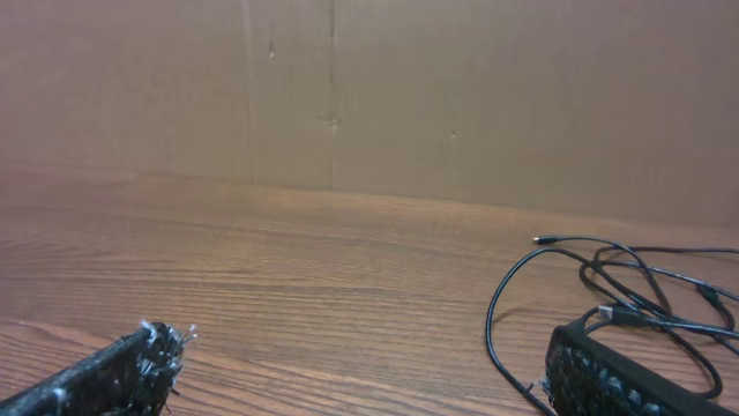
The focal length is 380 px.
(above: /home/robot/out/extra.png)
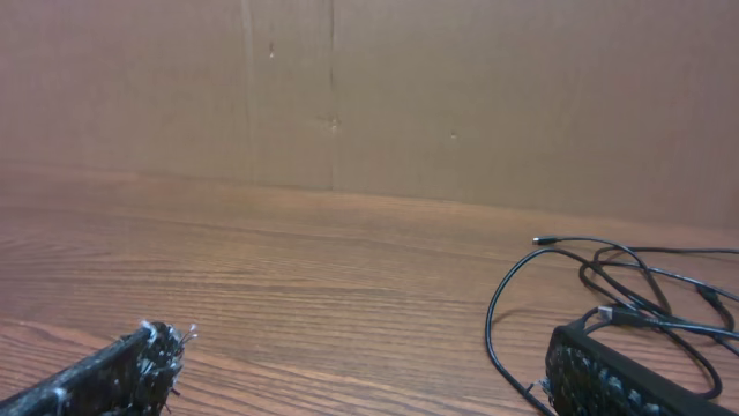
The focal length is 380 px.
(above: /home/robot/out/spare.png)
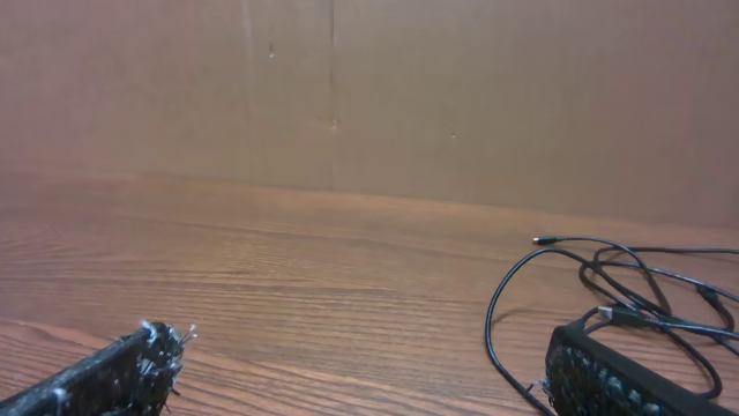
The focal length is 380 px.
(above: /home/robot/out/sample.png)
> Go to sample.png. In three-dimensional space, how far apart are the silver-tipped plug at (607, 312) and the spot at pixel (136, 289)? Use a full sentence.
As the crow flies, the silver-tipped plug at (607, 312) to the spot at pixel (136, 289) is 49.3 centimeters.
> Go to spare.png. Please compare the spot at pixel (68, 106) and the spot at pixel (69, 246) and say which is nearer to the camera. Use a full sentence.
Between the spot at pixel (69, 246) and the spot at pixel (68, 106), the nearer to the camera turns out to be the spot at pixel (69, 246).
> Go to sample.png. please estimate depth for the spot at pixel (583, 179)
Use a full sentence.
The spot at pixel (583, 179) sits 57.9 centimeters from the camera.
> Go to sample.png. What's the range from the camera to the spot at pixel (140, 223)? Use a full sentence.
The spot at pixel (140, 223) is at a depth of 53.3 centimeters.
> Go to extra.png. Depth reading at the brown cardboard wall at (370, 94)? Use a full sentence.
The camera sees the brown cardboard wall at (370, 94) at a depth of 58.5 centimeters.
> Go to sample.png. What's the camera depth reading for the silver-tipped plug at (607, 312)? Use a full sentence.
In camera coordinates, the silver-tipped plug at (607, 312) has a depth of 37.5 centimeters.
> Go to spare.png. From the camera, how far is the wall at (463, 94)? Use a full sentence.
Along the camera's viewing axis, the wall at (463, 94) is 56.1 centimeters out.
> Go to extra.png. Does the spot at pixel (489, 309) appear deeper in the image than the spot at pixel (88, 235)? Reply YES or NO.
NO
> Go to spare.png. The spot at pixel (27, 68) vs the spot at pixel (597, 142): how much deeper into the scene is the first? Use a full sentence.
Depth-wise, the spot at pixel (27, 68) exceeds the spot at pixel (597, 142) by 11.7 centimeters.
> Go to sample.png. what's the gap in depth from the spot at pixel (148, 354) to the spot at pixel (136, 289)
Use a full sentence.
Relative to the camera, the spot at pixel (136, 289) is deeper than the spot at pixel (148, 354) by 31.8 centimeters.
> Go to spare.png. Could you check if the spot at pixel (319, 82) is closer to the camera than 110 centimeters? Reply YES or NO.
YES
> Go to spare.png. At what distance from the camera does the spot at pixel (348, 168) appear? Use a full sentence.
The spot at pixel (348, 168) lies at roughly 63.9 centimeters from the camera.
